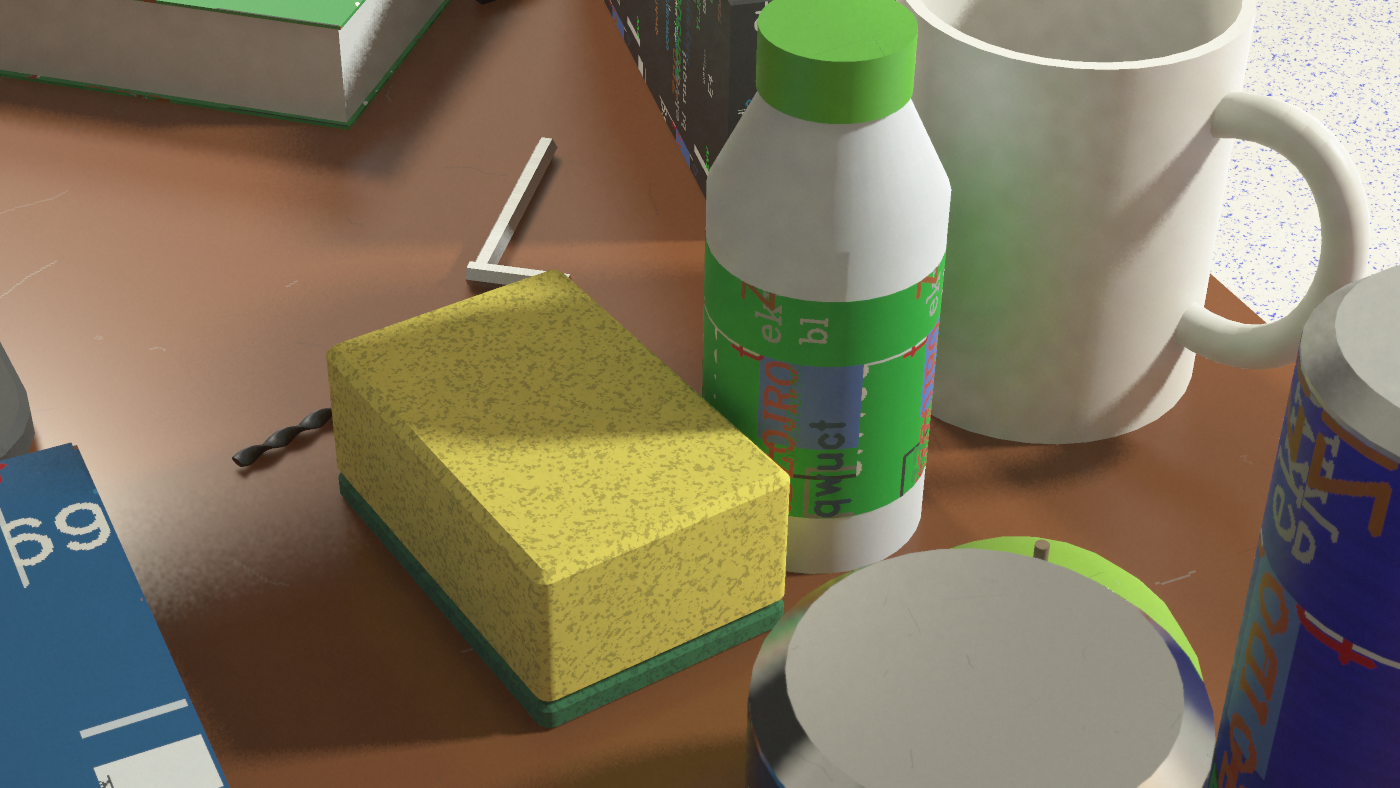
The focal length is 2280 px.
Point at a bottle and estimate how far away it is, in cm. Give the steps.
Position in the image: (830, 276)
Endpoints: (704, 283), (942, 289)
Apparent span = √((942 − 704)² + (289 − 283)²) = 238 px
Physical span ≈ 4.7 cm
Distance = focal length × physical span / apparent span = 2280 × 4.7 / 238 = 45.0 cm
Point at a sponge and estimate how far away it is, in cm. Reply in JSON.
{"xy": [559, 493], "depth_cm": 43.4}
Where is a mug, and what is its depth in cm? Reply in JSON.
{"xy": [1102, 206], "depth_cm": 47.6}
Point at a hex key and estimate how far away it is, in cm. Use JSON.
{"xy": [508, 224], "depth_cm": 57.5}
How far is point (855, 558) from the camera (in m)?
0.476
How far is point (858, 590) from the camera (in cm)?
27.0
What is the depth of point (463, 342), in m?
0.473
